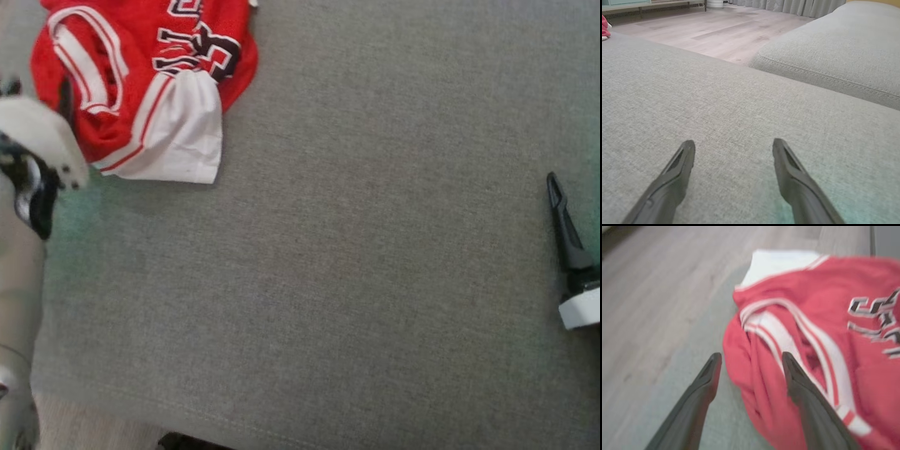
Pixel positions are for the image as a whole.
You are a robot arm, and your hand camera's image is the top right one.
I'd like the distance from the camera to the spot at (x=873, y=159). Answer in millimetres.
roughly 133 mm
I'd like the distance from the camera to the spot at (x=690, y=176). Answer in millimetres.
roughly 99 mm
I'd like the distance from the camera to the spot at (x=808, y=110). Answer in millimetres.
roughly 179 mm
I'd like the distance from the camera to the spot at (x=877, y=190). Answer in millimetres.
roughly 110 mm
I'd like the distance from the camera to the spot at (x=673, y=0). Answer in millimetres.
roughly 2277 mm
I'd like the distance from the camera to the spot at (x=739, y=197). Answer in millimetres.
roughly 93 mm
